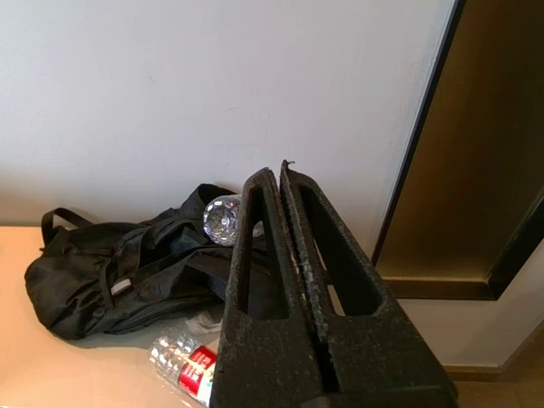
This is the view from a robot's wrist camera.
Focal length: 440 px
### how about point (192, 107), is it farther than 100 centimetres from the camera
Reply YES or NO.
NO

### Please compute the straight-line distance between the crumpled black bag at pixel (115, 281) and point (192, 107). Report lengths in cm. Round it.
29

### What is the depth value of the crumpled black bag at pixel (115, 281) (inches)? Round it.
25

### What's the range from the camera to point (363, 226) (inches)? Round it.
34

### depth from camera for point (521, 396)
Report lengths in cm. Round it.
152

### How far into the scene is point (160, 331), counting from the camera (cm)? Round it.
66

